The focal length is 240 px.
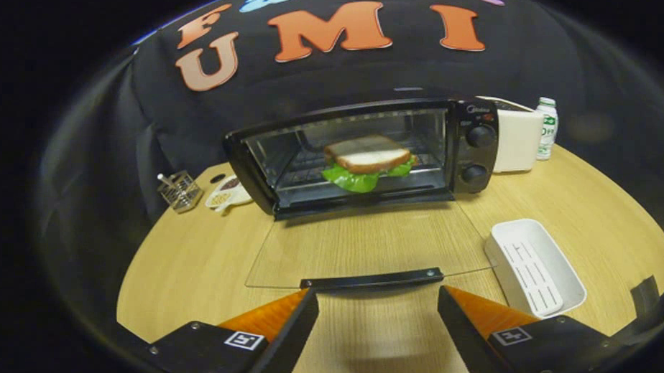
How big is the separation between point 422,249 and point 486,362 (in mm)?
238

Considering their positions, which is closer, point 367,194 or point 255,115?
point 367,194

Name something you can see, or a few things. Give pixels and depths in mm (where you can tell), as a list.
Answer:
- round wooden table (197, 267): 371 mm
- toaster oven (370, 153)
- white box (517, 138): 314 mm
- white tray (534, 267)
- door handle (371, 280): 240 mm
- wire rack (302, 174)

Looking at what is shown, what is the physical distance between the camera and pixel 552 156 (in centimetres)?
37.0

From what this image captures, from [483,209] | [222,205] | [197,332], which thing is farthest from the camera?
[222,205]

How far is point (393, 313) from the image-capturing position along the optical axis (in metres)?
0.206

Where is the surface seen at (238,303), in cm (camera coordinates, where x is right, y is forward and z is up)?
(-14.3, 27.9, -18.2)

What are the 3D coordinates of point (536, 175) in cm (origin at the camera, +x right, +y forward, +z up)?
(39.5, 33.5, 4.1)

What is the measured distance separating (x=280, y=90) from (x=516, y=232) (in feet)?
2.851

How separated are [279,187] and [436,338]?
1.131 feet

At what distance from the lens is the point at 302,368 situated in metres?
0.172

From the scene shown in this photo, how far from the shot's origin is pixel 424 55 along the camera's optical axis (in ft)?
2.094

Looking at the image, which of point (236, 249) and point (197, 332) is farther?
point (236, 249)

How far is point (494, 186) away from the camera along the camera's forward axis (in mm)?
344

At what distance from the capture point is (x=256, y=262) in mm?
338

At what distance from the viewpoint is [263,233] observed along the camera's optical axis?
0.396 m

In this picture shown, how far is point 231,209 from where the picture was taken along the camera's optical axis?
0.510 m

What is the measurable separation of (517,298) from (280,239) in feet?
1.131
